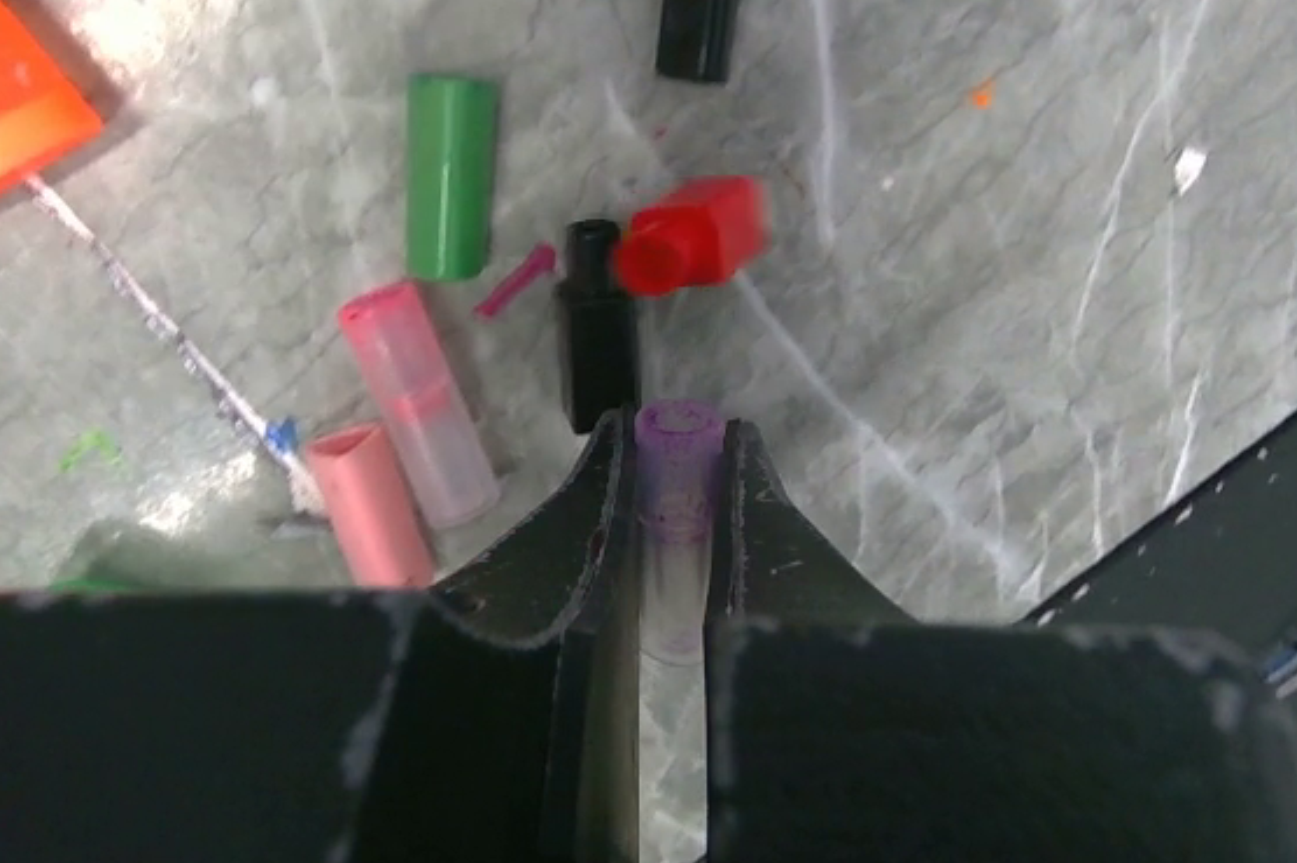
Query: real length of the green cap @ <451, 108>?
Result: 3.0 centimetres
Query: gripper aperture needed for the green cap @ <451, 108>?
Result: 1.2 centimetres
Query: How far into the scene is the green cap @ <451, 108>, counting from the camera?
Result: 13.2 centimetres
